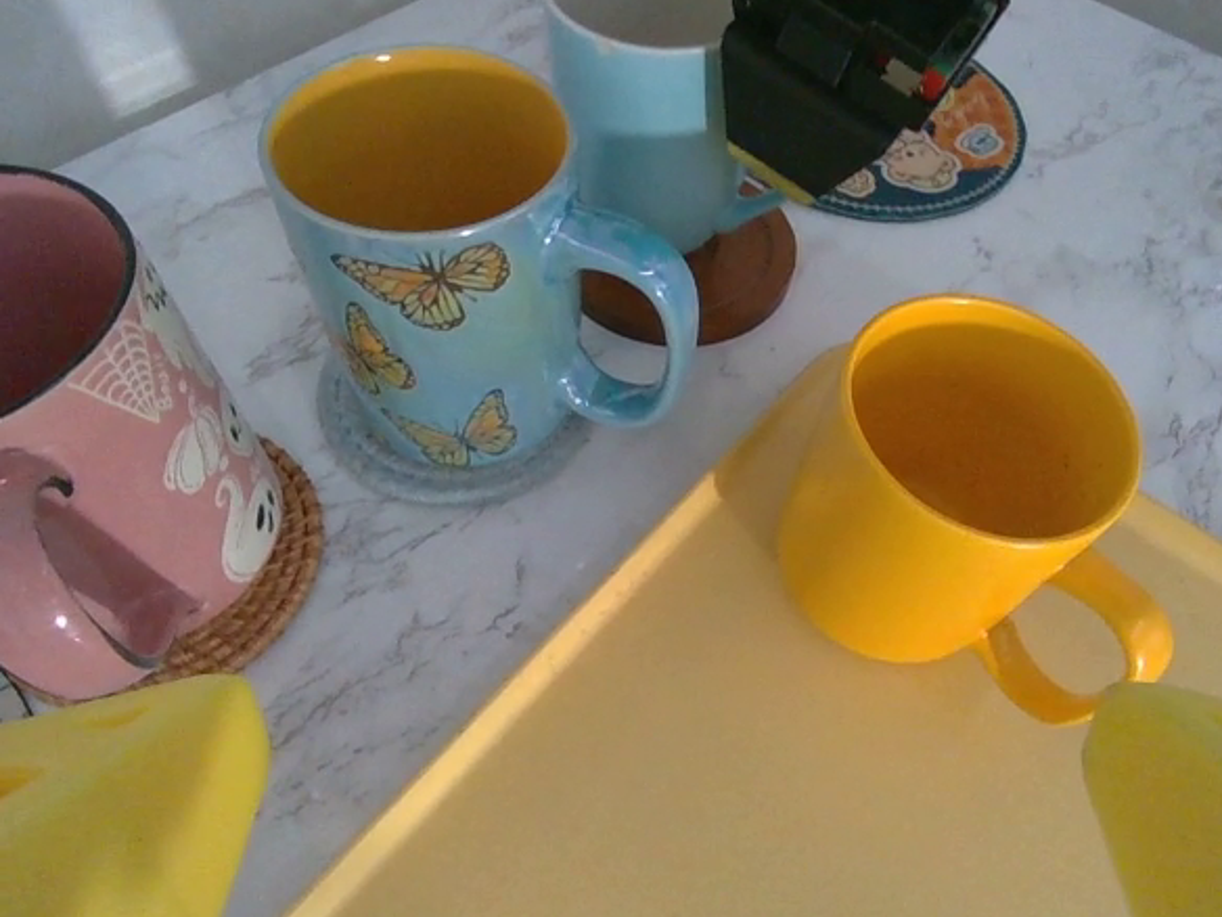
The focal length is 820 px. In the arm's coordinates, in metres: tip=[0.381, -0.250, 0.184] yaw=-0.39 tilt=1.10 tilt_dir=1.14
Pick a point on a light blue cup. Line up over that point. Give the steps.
Light blue cup: at (635, 99)
Going straight down, the gripper lands at: (631, 893)
Offset right in the image ≈ -0.011 m
Offset up in the image ≈ 0.221 m
Image right, in the arm's axes = (cos(yaw), sin(yaw)) = (cos(-0.39), sin(-0.39)) = (0.925, -0.380)
Image up, in the arm's axes = (-sin(yaw), cos(yaw)) = (0.380, 0.925)
Move = offset right × image right + offset up × image up = -0.011 × (0.925, -0.380) + 0.221 × (0.380, 0.925) = (0.074, 0.209) m
New position = tip + move = (0.381, -0.250) + (0.074, 0.209) = (0.455, -0.041) m
Length of the move = √(0.074² + 0.209²) = 0.222 m
Lined up before moving (within 0.02 m)? 0.222 ≥ 0.02, so no
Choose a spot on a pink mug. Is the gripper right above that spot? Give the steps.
Pink mug: at (84, 411)
Going straight down, the gripper lands at: (631, 893)
Offset right in the image ≈ -0.126 m
Offset up in the image ≈ 0.079 m
Image right, in the arm's axes = (cos(yaw), sin(yaw)) = (cos(-0.39), sin(-0.39)) = (0.925, -0.380)
Image up, in the arm's axes = (-sin(yaw), cos(yaw)) = (0.380, 0.925)
Move = offset right × image right + offset up × image up = -0.126 × (0.925, -0.380) + 0.079 × (0.380, 0.925) = (-0.087, 0.121) m
New position = tip + move = (0.381, -0.250) + (-0.087, 0.121) = (0.294, -0.129) m
Length of the move = √((-0.087)² + 0.121²) = 0.149 m
Lined up (within 0.02 m)? 0.149 ≥ 0.02, so no
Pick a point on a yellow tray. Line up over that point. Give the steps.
Yellow tray: at (630, 809)
Going straight down, the gripper lands at: (631, 893)
Offset right in the image ≈ -0.002 m
Offset up in the image ≈ 0.023 m
Image right, in the arm's axes = (cos(yaw), sin(yaw)) = (cos(-0.39), sin(-0.39)) = (0.925, -0.380)
Image up, in the arm's axes = (-sin(yaw), cos(yaw)) = (0.380, 0.925)
Move = offset right × image right + offset up × image up = -0.002 × (0.925, -0.380) + 0.023 × (0.380, 0.925) = (0.007, 0.022) m
New position = tip + move = (0.381, -0.250) + (0.007, 0.022) = (0.388, -0.228) m
Length of the move = √(0.007² + 0.022²) = 0.023 m
Lined up before moving (within 0.02 m)? 0.023 ≥ 0.02, so no
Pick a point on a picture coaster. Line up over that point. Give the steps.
Picture coaster: at (946, 143)
Going straight down, the gripper lands at: (631, 893)
Offset right in the image ≈ 0.153 m
Offset up in the image ≈ 0.360 m
Image right, in the arm's axes = (cos(yaw), sin(yaw)) = (cos(-0.39), sin(-0.39)) = (0.925, -0.380)
Image up, in the arm's axes = (-sin(yaw), cos(yaw)) = (0.380, 0.925)
Move = offset right × image right + offset up × image up = 0.153 × (0.925, -0.380) + 0.360 × (0.380, 0.925) = (0.278, 0.275) m
New position = tip + move = (0.381, -0.250) + (0.278, 0.275) = (0.659, 0.025) m
Length of the move = √(0.278² + 0.275²) = 0.391 m
Lined up before moving (within 0.02 m)? 0.391 ≥ 0.02, so no
